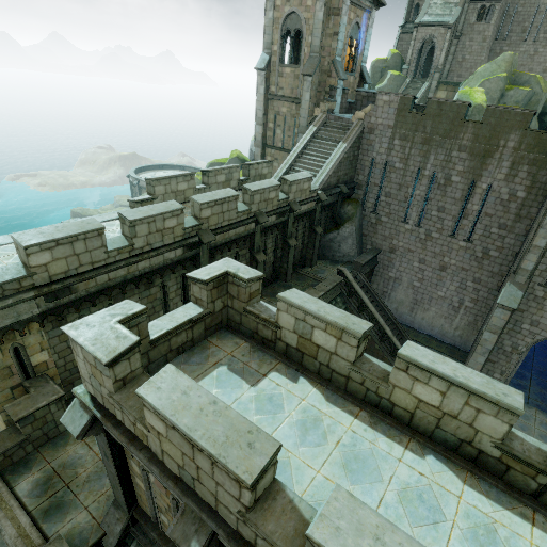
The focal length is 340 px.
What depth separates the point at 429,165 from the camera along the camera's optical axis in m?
21.1

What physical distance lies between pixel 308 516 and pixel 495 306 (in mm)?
17076

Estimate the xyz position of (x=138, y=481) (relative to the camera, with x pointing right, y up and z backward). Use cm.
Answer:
(-314, -485, -783)

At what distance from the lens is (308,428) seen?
248 inches

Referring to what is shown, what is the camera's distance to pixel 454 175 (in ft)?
66.8

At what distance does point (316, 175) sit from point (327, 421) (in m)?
17.9

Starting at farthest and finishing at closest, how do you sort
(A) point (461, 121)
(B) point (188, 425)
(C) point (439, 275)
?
(C) point (439, 275) → (A) point (461, 121) → (B) point (188, 425)

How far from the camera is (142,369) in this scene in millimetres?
6185

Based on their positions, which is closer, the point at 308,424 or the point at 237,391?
the point at 308,424

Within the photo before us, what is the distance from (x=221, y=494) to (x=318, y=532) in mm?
1644

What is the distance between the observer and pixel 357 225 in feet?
77.9

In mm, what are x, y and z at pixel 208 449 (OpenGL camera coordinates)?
(-813, -2224, -4214)

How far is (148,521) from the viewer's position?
8.31 meters

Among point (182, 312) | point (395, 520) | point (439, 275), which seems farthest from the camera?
point (439, 275)

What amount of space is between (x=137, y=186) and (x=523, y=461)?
190ft

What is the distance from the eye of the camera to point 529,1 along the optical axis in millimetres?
41082

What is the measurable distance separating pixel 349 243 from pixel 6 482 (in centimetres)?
2073

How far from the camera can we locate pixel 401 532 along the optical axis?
337 centimetres

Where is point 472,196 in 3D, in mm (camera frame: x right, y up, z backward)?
(11965, 4551, -20091)

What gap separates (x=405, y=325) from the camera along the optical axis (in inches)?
966

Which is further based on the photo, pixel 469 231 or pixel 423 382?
pixel 469 231

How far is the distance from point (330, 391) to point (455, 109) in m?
19.2

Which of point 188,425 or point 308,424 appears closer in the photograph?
point 188,425
